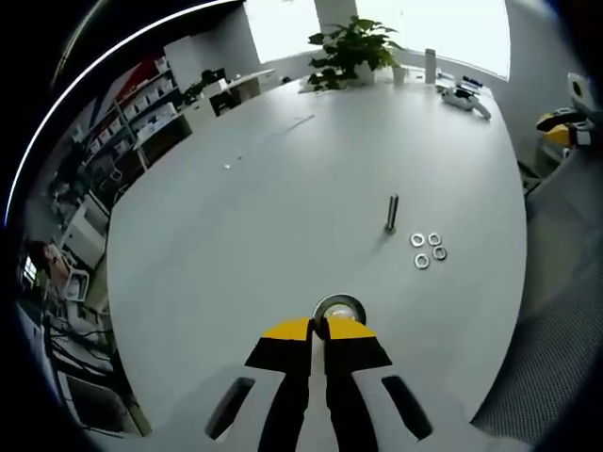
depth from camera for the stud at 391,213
0.217 m

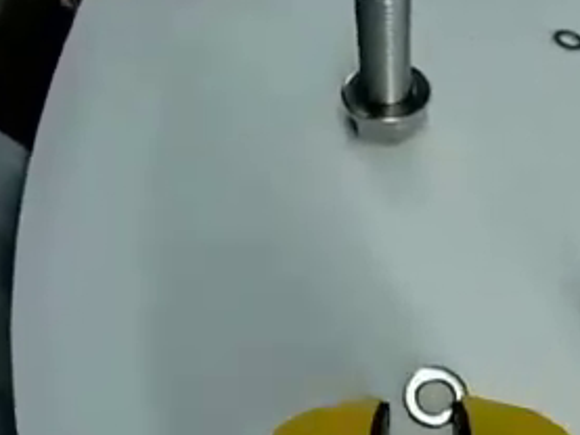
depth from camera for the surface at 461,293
0.137 m

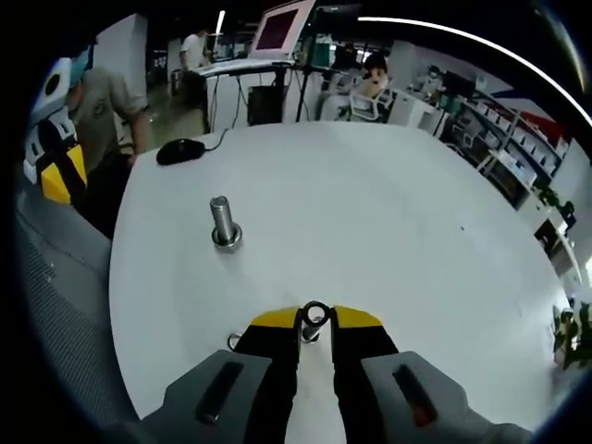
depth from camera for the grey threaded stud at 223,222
0.187 m

